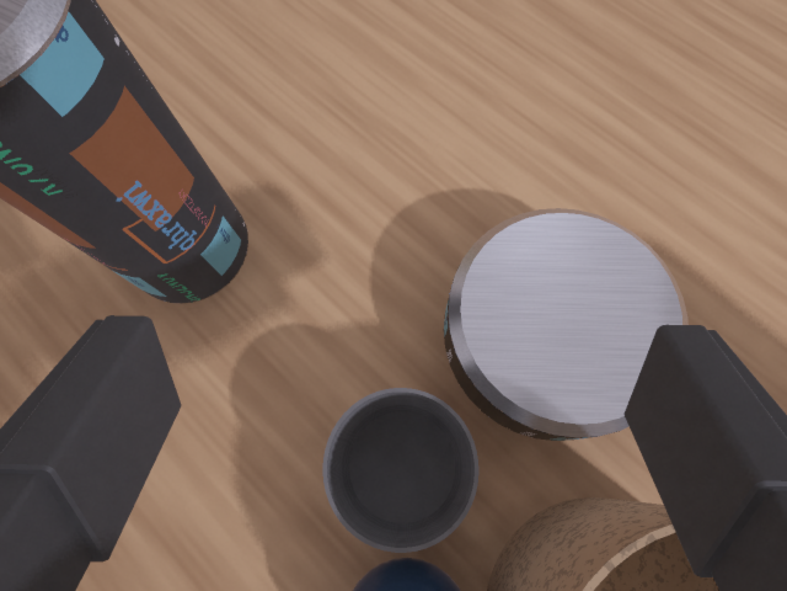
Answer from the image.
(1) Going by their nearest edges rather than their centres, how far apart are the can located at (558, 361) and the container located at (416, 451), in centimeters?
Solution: approx. 1.3cm
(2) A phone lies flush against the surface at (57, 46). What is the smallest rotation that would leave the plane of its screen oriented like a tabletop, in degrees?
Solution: approx. 89 degrees
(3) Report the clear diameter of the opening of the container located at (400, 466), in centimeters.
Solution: approx. 4.6cm
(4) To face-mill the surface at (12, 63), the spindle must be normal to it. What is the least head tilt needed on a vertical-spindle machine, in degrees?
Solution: approx. 46 degrees
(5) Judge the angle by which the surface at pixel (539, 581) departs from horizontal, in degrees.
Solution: approx. 89 degrees
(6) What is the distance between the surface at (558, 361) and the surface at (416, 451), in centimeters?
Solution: approx. 6.5cm
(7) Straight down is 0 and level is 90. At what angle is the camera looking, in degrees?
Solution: approx. 18 degrees
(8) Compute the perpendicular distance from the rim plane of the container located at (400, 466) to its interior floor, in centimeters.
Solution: approx. 4.1cm
